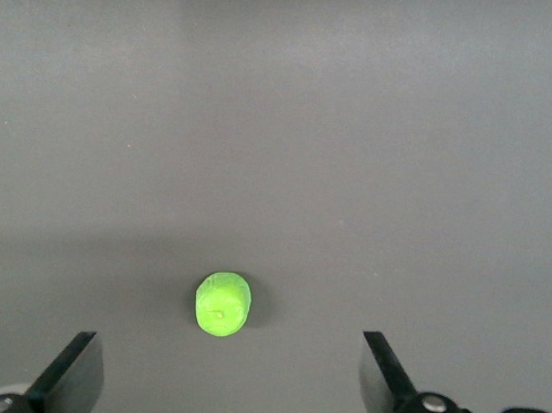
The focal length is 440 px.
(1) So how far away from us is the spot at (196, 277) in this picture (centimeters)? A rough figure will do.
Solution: Roughly 60 cm from the viewpoint.
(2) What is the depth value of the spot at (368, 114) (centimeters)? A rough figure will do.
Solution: Maybe 55 cm.
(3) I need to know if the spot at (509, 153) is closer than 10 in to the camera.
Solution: nope
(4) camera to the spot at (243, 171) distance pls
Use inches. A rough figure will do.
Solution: Roughly 22 in from the viewpoint.
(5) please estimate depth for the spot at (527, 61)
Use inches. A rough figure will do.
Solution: 21 in or so.
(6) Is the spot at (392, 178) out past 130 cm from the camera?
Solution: nope
